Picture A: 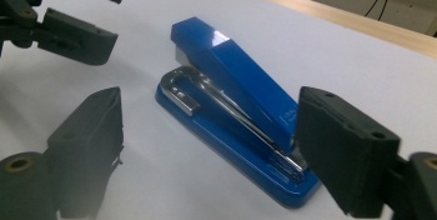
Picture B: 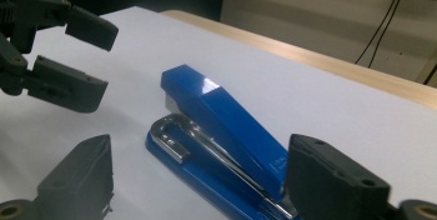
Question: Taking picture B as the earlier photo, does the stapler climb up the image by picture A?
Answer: Yes.

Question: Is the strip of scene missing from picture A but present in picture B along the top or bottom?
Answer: Top.

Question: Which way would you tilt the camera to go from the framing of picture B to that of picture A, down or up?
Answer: Down.

